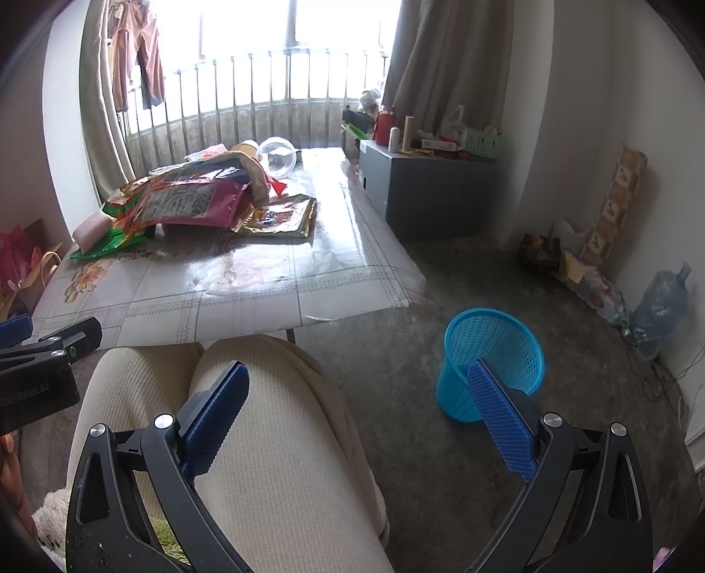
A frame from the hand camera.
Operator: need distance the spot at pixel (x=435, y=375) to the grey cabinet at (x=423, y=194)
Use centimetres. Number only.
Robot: 71.9
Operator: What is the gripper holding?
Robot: The gripper isn't holding anything.
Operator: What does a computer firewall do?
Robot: Filters network traffic
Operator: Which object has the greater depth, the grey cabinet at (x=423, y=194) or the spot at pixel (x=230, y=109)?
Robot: spot at pixel (x=230, y=109)
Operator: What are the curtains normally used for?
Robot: Blocking light and giving privacy
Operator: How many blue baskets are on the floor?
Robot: There is one blue basket on the floor.
